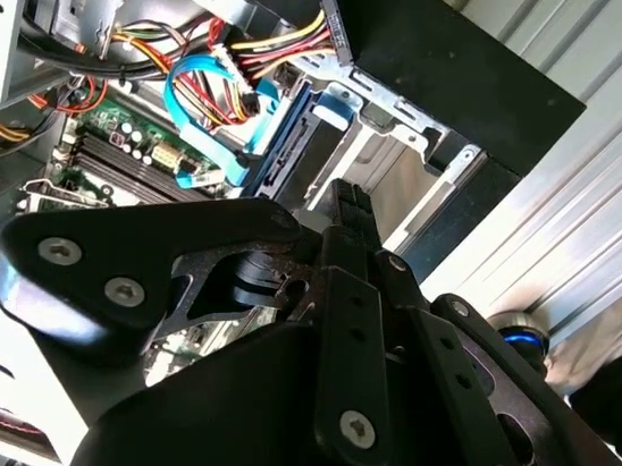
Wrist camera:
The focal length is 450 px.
Compute the depth of the point at 146,127 in camera coordinates.
[A] 71 centimetres
[B] 36 centimetres
=> B
How far are the point at 535,312 and the point at 146,127 from each other?
[A] 62 centimetres
[B] 97 centimetres
[C] 26 centimetres
[D] 40 centimetres
=> D
Estimate, in the real 3D scene, the distance from the point at 157,414 to the point at 523,138.
[A] 17 centimetres
[B] 46 centimetres
[C] 28 centimetres
=> A
Which is at a greater distance from the camera, the point at 23,456 or the point at 535,312?
[A] the point at 23,456
[B] the point at 535,312
=> B
How far away from the viewer does the point at 157,414 sit?
[A] 10 centimetres
[B] 6 centimetres
[C] 16 centimetres
=> B
How far away from the viewer does the point at 287,127 sit?
[A] 21 centimetres
[B] 40 centimetres
=> A
Next, the distance between the point at 283,233 and the point at 23,456.
[A] 38 centimetres
[B] 71 centimetres
=> A
Is it the point at 523,138 or the point at 283,233 that's farther from the camera?
[A] the point at 523,138
[B] the point at 283,233
=> A
